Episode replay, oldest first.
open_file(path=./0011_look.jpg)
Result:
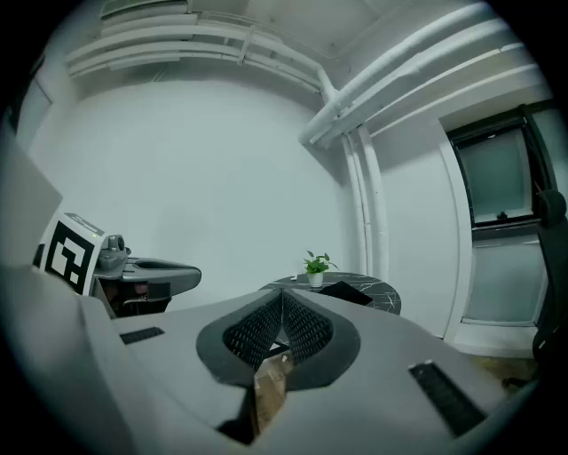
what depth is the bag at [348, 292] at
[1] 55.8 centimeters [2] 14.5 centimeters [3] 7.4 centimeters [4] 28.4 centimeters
[1] 55.8 centimeters
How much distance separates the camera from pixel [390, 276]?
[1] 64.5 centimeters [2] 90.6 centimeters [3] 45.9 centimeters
[2] 90.6 centimeters
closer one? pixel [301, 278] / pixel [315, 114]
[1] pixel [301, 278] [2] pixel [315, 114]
[1] pixel [301, 278]
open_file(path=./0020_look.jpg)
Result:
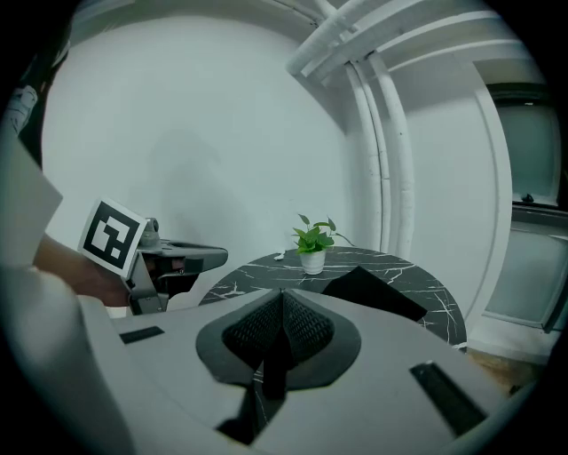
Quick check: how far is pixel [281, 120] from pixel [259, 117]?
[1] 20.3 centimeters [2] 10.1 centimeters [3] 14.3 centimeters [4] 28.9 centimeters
[3] 14.3 centimeters
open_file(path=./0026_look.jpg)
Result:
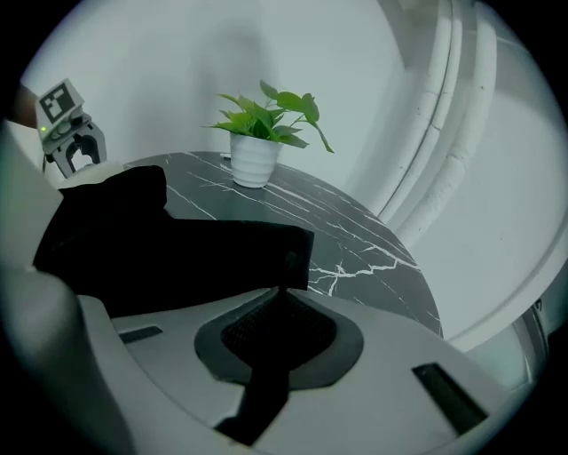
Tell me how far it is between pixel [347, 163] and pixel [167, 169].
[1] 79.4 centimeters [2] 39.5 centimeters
[1] 79.4 centimeters
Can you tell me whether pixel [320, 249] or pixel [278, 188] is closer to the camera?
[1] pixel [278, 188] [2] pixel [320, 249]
[2] pixel [320, 249]
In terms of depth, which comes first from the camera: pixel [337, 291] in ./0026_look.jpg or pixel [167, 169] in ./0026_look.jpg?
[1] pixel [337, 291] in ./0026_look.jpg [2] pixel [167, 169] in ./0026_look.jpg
[1] pixel [337, 291] in ./0026_look.jpg
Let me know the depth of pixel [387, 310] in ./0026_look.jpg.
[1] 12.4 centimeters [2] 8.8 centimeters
[1] 12.4 centimeters
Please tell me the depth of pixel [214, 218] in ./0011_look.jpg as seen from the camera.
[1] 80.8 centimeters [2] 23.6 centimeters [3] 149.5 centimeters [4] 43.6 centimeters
[1] 80.8 centimeters
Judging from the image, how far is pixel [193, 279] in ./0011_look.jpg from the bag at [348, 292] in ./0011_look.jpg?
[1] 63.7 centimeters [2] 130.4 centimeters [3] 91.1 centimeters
[1] 63.7 centimeters
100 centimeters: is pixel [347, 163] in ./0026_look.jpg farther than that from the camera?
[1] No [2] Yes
[1] No
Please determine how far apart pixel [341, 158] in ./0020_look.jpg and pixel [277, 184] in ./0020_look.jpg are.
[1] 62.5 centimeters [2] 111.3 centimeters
[1] 62.5 centimeters
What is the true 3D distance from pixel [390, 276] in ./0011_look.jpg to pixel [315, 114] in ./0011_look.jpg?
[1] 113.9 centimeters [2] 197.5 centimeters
[2] 197.5 centimeters
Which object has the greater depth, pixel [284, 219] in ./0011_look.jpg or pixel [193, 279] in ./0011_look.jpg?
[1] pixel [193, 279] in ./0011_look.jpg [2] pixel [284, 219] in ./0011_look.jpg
[2] pixel [284, 219] in ./0011_look.jpg
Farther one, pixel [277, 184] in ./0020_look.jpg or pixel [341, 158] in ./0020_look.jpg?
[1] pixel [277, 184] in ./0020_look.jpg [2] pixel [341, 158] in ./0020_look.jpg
[2] pixel [341, 158] in ./0020_look.jpg
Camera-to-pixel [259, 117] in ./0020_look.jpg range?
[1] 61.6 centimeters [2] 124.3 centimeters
[1] 61.6 centimeters
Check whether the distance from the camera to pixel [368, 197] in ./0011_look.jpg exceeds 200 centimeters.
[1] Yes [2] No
[2] No
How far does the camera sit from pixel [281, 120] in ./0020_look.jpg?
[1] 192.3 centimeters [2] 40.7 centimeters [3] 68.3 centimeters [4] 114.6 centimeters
[3] 68.3 centimeters
